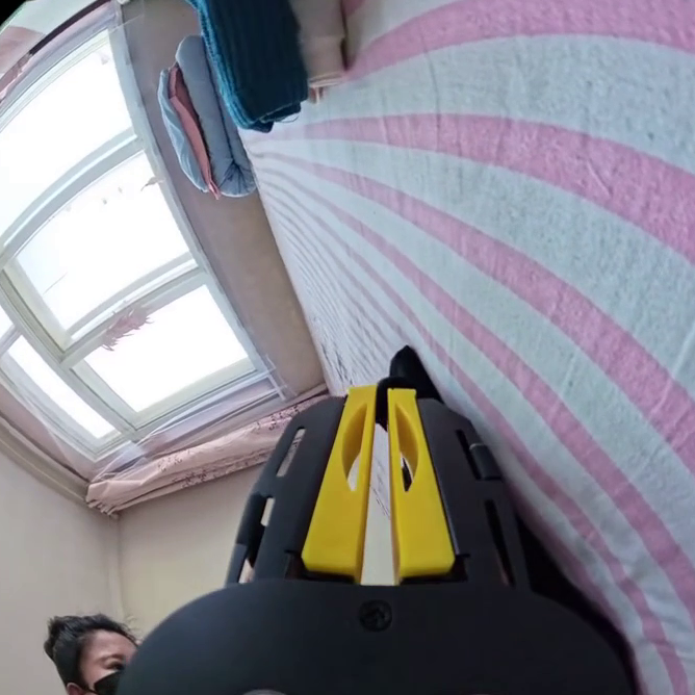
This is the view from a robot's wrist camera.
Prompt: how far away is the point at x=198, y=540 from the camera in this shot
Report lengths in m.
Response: 2.43 meters

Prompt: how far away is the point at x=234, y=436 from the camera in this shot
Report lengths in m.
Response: 2.71 meters

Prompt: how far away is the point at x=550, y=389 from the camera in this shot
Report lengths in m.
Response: 0.10 meters

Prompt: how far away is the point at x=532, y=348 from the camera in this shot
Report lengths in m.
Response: 0.11 meters

